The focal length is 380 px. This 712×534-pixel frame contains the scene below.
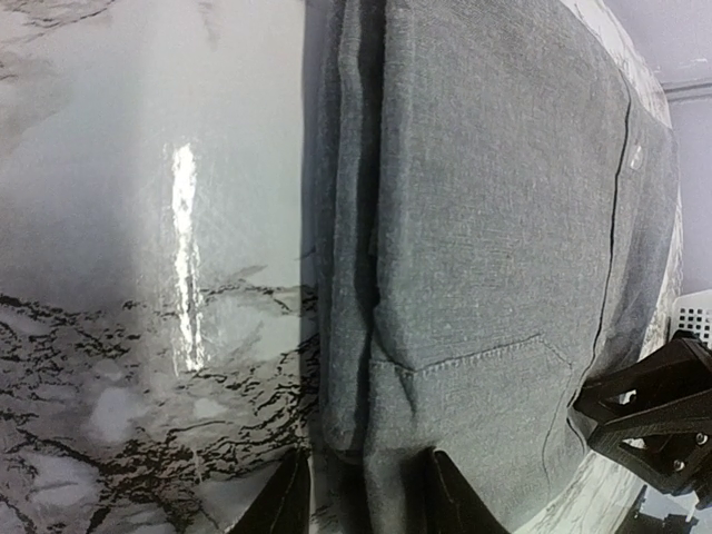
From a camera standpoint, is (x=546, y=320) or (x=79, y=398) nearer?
(x=79, y=398)

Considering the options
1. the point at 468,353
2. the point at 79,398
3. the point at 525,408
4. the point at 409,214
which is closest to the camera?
the point at 79,398

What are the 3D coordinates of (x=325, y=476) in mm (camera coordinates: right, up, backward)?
(-11, -60, -101)

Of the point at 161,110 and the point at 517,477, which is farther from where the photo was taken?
the point at 517,477

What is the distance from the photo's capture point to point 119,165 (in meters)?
0.068

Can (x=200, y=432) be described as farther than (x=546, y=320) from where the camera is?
No

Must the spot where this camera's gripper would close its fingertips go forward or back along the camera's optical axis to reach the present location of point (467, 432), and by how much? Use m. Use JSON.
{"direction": "forward", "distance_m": 0.031}

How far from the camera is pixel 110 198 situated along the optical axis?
67 millimetres

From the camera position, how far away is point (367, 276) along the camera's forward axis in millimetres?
97

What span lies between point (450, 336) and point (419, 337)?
13mm

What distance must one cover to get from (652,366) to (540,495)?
0.098m

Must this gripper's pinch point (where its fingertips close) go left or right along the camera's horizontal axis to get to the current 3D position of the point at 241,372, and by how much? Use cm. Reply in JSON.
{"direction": "left", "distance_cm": 3.1}

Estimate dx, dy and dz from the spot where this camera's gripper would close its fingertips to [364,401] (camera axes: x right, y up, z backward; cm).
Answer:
(-0.1, 1.9, -0.5)

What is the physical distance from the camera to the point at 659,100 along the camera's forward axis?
1.354 ft

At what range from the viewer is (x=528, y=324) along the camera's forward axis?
142 millimetres

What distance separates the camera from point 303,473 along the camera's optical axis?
0.284 ft

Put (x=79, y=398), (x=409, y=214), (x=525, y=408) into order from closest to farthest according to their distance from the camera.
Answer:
1. (x=79, y=398)
2. (x=409, y=214)
3. (x=525, y=408)

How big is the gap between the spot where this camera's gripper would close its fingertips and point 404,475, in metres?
0.020

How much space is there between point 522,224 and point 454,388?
0.066 meters

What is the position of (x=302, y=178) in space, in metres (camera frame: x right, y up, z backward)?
(-0.016, 0.025, -0.094)

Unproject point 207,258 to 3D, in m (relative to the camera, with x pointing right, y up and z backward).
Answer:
(-0.036, 0.004, -0.081)

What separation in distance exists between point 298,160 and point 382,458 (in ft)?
0.282

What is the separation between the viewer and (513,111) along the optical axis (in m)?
0.125

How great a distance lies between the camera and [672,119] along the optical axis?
502 mm

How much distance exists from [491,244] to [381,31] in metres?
0.077

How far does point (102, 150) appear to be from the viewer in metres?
0.065

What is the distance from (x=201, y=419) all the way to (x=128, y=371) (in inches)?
0.84
